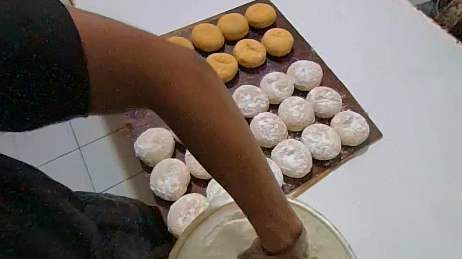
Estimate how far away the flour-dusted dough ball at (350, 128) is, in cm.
64.9
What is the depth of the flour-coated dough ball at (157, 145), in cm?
60.6
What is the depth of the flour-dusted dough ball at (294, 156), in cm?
60.6
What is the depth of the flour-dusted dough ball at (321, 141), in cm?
62.3
